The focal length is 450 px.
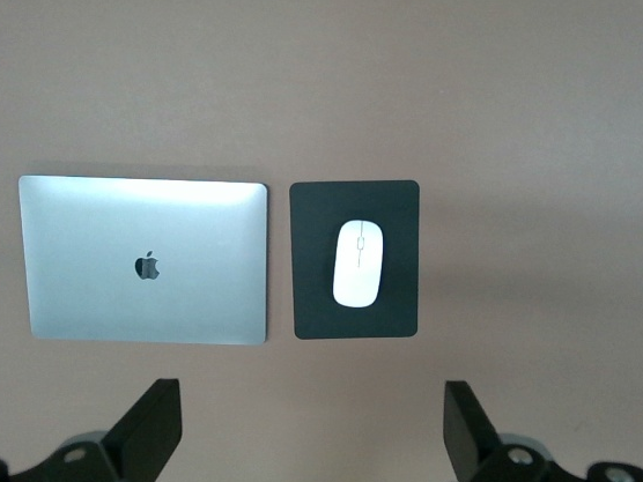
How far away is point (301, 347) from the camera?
0.603m

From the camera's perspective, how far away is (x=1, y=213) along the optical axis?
57.4 cm

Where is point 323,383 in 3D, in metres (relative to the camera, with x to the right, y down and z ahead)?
(0.003, 0.193, 0.612)

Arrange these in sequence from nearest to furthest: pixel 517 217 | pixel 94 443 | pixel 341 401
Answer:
pixel 94 443
pixel 517 217
pixel 341 401

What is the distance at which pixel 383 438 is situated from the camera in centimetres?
62.6

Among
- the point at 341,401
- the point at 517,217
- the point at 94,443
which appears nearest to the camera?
the point at 94,443

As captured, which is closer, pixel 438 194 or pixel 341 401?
pixel 438 194

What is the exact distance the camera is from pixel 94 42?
21.18 inches

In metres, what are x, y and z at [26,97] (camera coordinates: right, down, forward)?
(-0.356, -0.173, 0.549)

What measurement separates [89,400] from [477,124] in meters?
0.627

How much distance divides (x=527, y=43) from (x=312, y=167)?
0.305 metres

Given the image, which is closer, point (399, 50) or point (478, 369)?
point (399, 50)

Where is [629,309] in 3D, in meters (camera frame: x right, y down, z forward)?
(0.421, 0.093, 0.591)

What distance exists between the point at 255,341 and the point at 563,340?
419mm

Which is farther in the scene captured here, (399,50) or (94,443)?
(399,50)

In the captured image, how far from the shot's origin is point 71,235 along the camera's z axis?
0.571 metres

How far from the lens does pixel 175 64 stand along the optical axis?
541 mm

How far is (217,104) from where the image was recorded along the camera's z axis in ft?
1.801

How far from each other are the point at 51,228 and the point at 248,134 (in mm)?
273

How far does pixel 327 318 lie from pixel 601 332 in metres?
0.378

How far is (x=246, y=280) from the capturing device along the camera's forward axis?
578mm

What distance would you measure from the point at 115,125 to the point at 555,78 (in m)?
0.548

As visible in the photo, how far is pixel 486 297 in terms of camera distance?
1.935 ft
